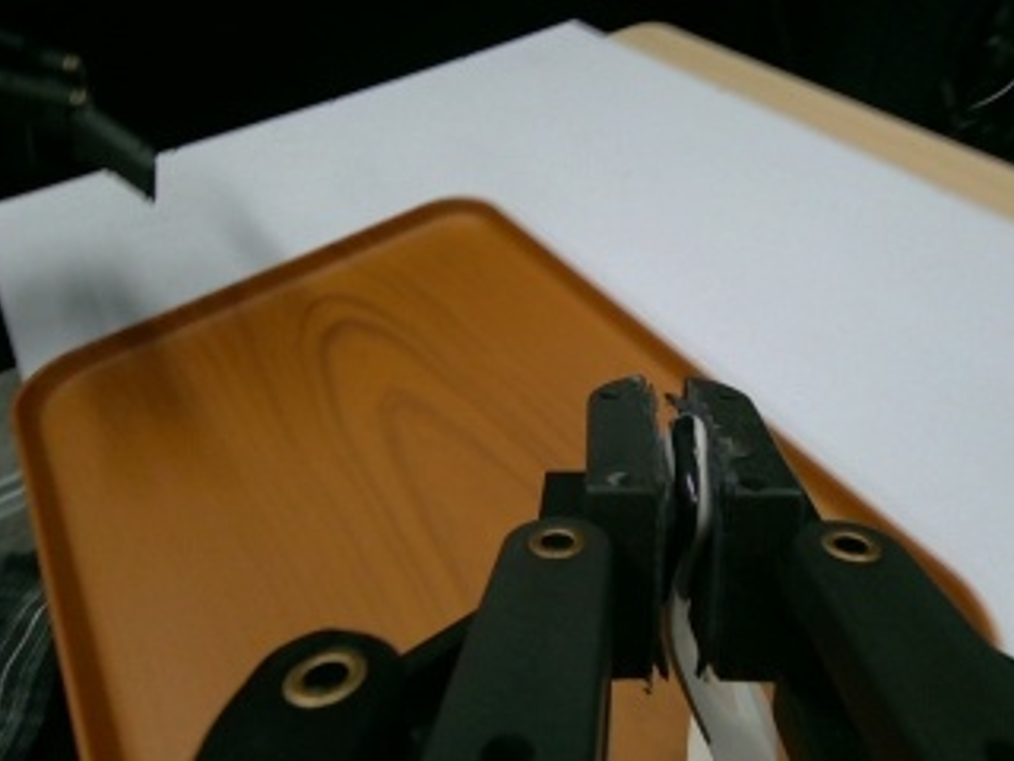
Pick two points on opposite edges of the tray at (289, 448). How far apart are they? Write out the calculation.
True size ≈ 26.8 cm
Edge pixels: (50, 595), (615, 309)
Size in the image = √((615 - 50)² + (595 - 309)²) = 633 px
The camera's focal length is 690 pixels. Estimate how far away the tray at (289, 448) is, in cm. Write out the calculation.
Depth = focal length · true size / size in the image = 690 · 26.8 / 633 = 29.2 cm
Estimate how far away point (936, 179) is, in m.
0.475
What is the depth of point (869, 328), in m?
0.355
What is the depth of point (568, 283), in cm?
38.1
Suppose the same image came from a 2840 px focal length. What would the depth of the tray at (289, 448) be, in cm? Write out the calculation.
Depth = focal length · true size / size in the image = 2840 · 26.8 / 633 = 120.2 cm
